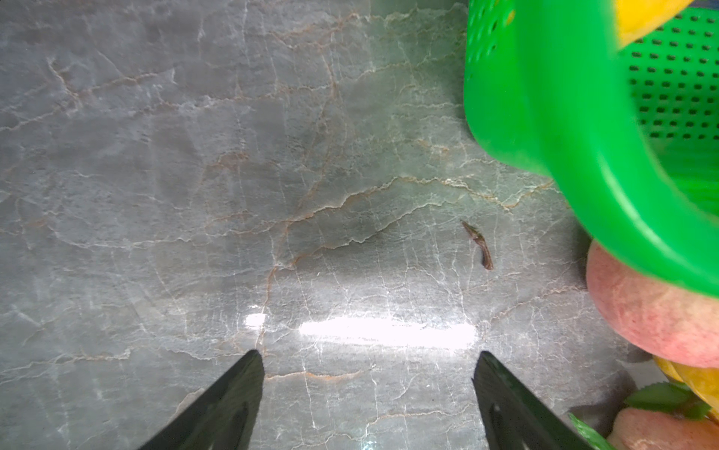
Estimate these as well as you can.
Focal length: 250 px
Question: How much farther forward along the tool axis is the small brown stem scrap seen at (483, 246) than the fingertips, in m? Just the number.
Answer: 0.061

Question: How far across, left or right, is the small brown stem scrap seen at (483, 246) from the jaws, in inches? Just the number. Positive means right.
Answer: +2.7

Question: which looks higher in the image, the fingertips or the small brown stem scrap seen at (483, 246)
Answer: the small brown stem scrap seen at (483, 246)

